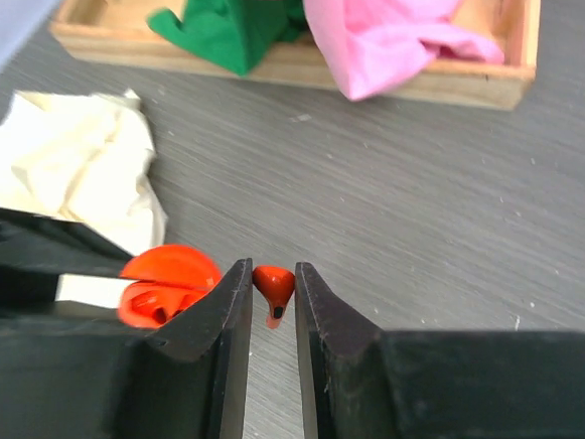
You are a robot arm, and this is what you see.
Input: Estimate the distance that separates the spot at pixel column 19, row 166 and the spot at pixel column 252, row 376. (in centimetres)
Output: 30.3 centimetres.
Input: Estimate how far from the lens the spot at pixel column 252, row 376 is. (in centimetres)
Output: 38.1 centimetres.
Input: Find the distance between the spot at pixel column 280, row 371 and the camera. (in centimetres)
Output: 38.0 centimetres.
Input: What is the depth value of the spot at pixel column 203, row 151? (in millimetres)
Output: 467 millimetres.
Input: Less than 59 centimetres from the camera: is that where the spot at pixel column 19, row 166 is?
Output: Yes.
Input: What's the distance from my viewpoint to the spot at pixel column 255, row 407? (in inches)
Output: 14.6 inches.
